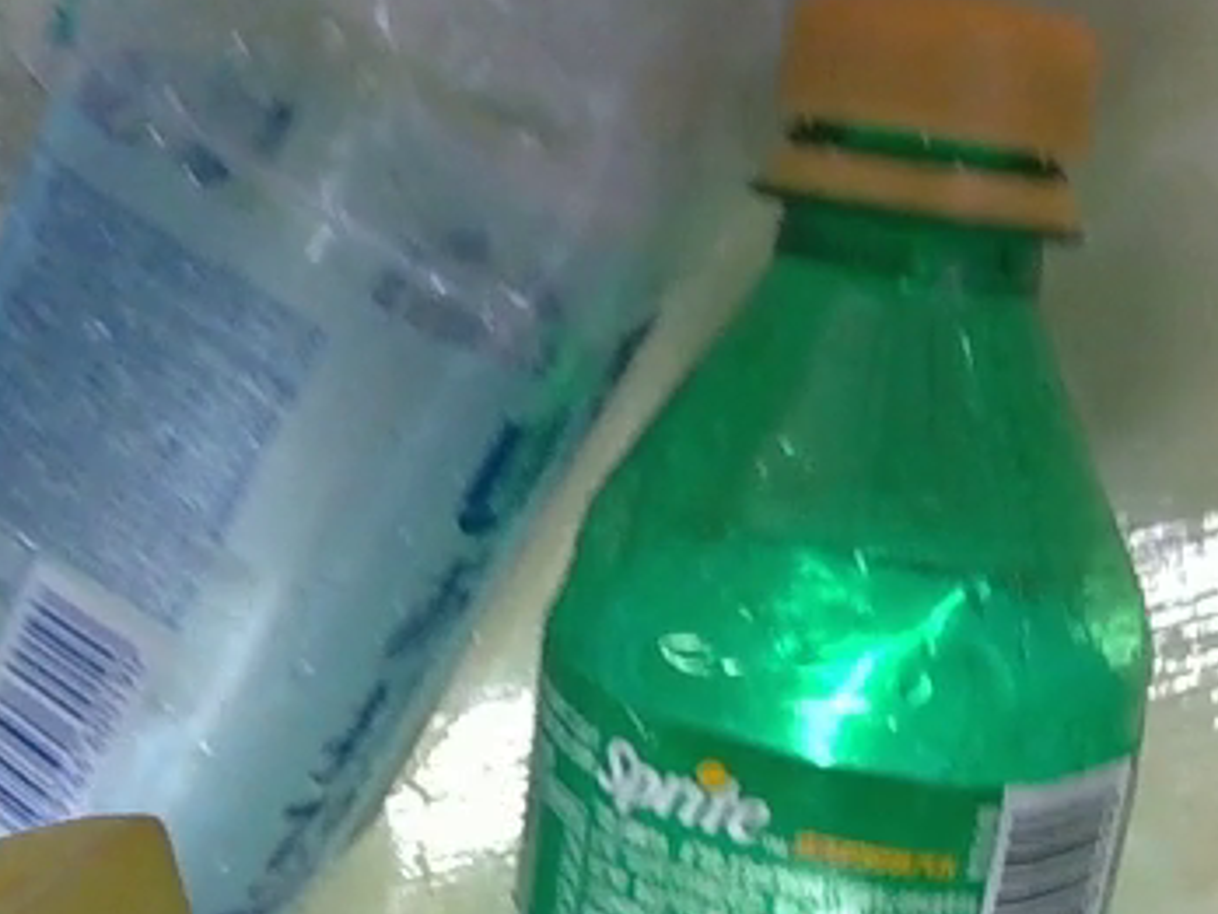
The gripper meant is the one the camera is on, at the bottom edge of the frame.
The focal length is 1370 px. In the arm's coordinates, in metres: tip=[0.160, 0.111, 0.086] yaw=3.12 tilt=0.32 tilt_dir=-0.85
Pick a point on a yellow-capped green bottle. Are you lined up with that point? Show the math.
Yellow-capped green bottle: pixel (845, 677)
Going straight down, the gripper lands at: (811, 735)
Error right in the picture: about 0.002 m
Error up in the picture: about 0.004 m
Picture right, in the arm's axes = (cos(yaw), sin(yaw)) = (cos(3.12), sin(3.12)) = (-1.000, 0.022)
Picture up, in the arm's axes = (-sin(yaw), cos(yaw)) = (-0.022, -1.000)
Move = error right * picture right + error up * picture up = 0.002 * (-1.000, 0.022) + 0.004 * (-0.022, -1.000) = (-0.002, -0.004) m
Target = tip + move = (0.160, 0.111) + (-0.002, -0.004) = (0.158, 0.107) m
Length of the move = sqrt((-0.002)^2 + (-0.004)^2) = 0.004 m
Lined up (within 0.02 m)? 0.004 < 0.02, so yes
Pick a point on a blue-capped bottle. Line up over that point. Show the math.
Blue-capped bottle: pixel (369, 180)
Going straight down, the gripper lands at: (811, 735)
Error right in the picture: about -0.040 m
Error up in the picture: about 0.045 m
Picture right, in the arm's axes = (cos(yaw), sin(yaw)) = (cos(3.12), sin(3.12)) = (-1.000, 0.022)
Picture up, in the arm's axes = (-sin(yaw), cos(yaw)) = (-0.022, -1.000)
Move = error right * picture right + error up * picture up = -0.040 * (-1.000, 0.022) + 0.045 * (-0.022, -1.000) = (0.039, -0.046) m
Target = tip + move = (0.160, 0.111) + (0.039, -0.046) = (0.199, 0.065) m
Length of the move = sqrt(0.039^2 + (-0.046)^2) = 0.060 m
Lined up already (within 0.02 m)? 0.060 >= 0.02, so no
